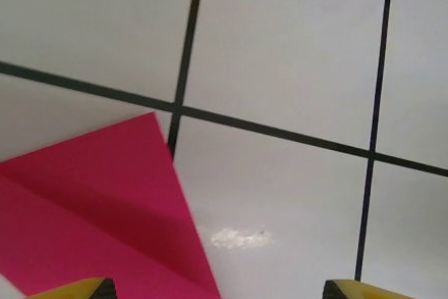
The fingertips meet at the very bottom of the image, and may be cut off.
What's the approach-axis offset to the paper plane at 94,240 from the fingertips? Roughly is fine.

It's 4 cm.

Tell me the sideways offset of the paper plane at 94,240 relative to the end effector. Roughly is fine.

Just about 4 cm left.

